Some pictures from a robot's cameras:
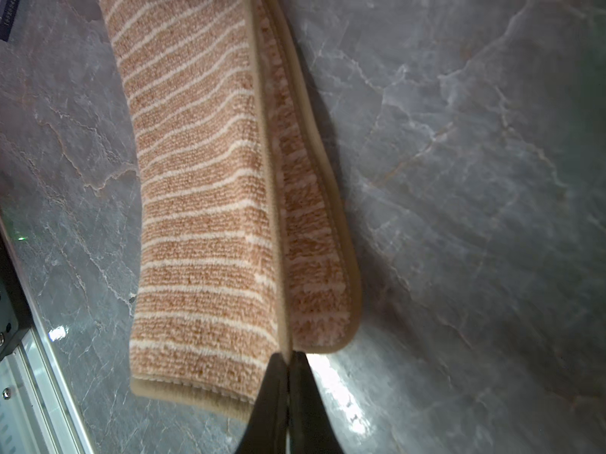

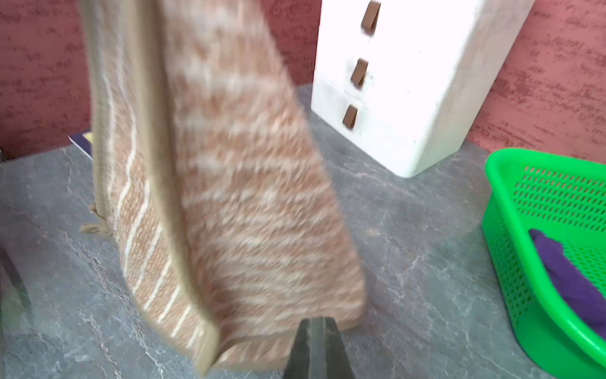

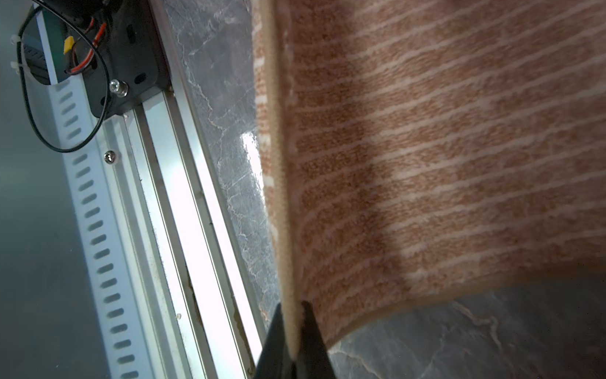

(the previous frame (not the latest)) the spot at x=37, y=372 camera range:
24 cm
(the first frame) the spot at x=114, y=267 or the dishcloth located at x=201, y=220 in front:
the dishcloth located at x=201, y=220
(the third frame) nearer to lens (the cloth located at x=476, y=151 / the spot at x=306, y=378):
the spot at x=306, y=378
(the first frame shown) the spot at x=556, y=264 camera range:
11 cm
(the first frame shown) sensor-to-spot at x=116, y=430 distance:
19 cm
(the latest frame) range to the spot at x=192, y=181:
18 cm
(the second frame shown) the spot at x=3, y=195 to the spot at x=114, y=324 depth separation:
10 cm
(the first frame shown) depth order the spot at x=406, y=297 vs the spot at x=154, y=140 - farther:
the spot at x=154, y=140
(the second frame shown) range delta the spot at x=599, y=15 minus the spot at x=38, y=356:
13 cm
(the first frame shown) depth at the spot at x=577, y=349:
11 cm
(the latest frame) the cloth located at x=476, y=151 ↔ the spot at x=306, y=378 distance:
13 cm
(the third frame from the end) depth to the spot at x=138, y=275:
18 cm
